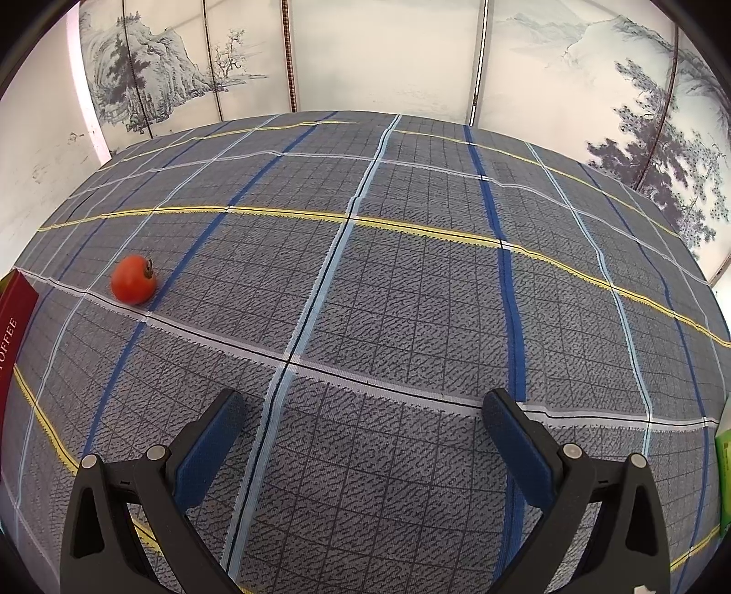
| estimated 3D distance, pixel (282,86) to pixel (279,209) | 72.5 centimeters |
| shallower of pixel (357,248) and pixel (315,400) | Pixel (315,400) |
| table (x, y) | (411,297) |
